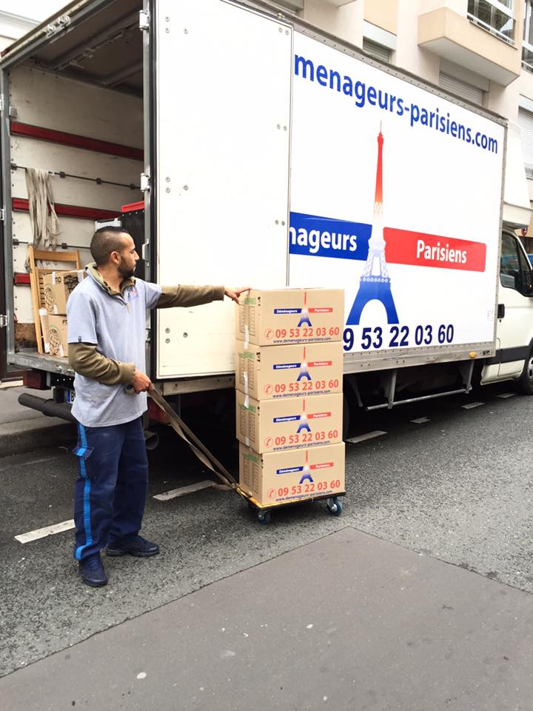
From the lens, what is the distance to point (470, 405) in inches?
314

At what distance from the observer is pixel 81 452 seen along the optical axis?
3.12 metres

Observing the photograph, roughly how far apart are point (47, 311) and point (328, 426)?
254 centimetres

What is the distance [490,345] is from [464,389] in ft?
1.93

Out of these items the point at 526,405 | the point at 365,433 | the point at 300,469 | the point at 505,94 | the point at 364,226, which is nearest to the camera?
the point at 300,469

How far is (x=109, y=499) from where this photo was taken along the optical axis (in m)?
3.18

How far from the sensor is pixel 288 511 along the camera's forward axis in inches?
165

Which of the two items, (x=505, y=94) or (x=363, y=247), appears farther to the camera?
(x=505, y=94)

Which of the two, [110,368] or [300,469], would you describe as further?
[300,469]

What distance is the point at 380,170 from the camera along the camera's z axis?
516 centimetres

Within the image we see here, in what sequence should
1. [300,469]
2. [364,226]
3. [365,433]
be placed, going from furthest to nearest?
1. [365,433]
2. [364,226]
3. [300,469]

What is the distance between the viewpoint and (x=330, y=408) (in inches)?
159

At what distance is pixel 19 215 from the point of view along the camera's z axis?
16.4ft

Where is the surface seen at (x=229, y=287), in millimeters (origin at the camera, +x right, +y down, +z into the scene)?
(-240, -444, 3992)

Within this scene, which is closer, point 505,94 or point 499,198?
point 499,198

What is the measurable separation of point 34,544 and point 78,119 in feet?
11.8

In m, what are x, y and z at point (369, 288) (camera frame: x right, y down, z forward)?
(0.86, -0.56, 5.12)

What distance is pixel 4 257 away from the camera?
502 cm

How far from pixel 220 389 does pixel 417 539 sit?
1.69 meters

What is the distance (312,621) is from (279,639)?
22 cm

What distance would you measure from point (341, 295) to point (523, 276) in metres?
4.54

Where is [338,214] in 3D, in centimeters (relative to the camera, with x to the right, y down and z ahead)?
(57, -111, 480)

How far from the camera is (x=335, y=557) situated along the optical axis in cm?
349
